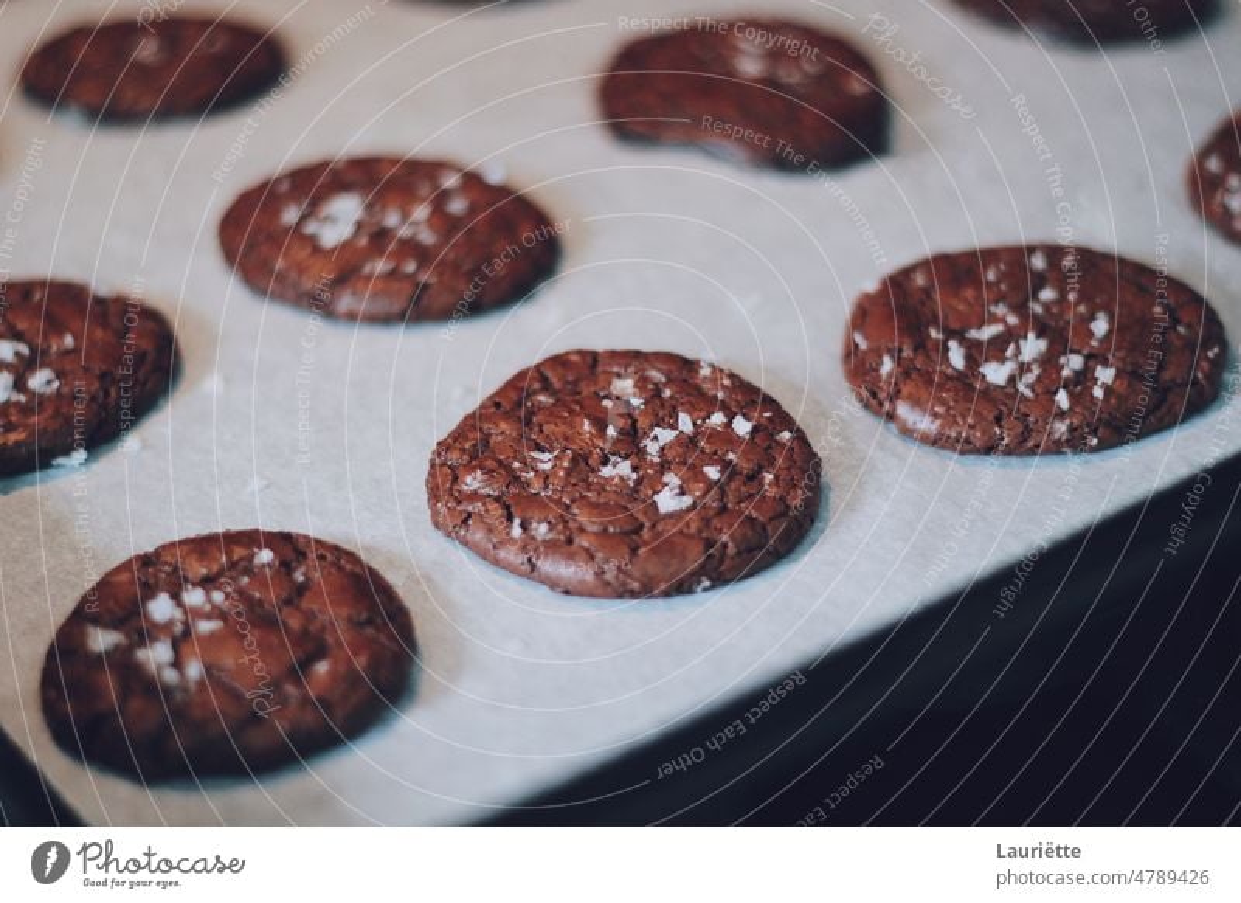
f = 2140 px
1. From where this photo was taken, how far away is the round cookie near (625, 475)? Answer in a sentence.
The distance from the camera to the round cookie near (625, 475) is 409 mm.
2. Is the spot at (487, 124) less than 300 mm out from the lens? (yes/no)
No.
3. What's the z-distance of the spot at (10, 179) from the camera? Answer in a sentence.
Along the camera's viewing axis, the spot at (10, 179) is 457 mm out.
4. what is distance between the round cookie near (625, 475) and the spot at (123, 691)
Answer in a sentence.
The actual distance between the round cookie near (625, 475) and the spot at (123, 691) is close to 102 mm.
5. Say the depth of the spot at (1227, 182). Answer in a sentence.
The range from the camera to the spot at (1227, 182) is 496 mm.
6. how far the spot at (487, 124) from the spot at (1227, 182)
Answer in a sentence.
distance from the spot at (487, 124) to the spot at (1227, 182) is roughly 172 mm
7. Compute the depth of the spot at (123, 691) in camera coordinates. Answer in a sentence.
From the lens, the spot at (123, 691) is about 372 mm away.
